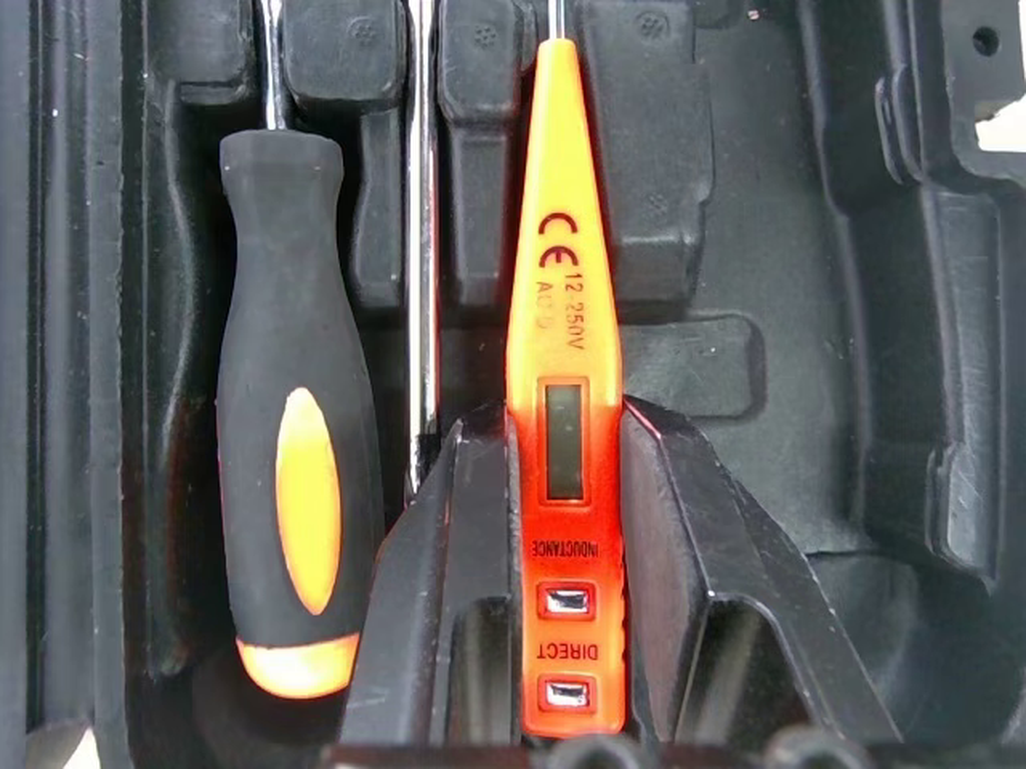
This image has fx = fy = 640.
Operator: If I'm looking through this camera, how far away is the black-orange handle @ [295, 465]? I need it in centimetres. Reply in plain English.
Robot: The camera is separated from the black-orange handle @ [295, 465] by 8.7 centimetres.
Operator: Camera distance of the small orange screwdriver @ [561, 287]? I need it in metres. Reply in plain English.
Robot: Looking through the camera, the small orange screwdriver @ [561, 287] is about 0.092 metres away.
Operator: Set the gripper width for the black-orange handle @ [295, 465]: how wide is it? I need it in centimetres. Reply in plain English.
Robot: The real width of the black-orange handle @ [295, 465] is roughly 2.1 centimetres.
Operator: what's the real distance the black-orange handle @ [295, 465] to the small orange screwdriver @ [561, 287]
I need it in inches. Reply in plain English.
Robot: Going straight from the black-orange handle @ [295, 465] to the small orange screwdriver @ [561, 287] covers 1.8 inches.
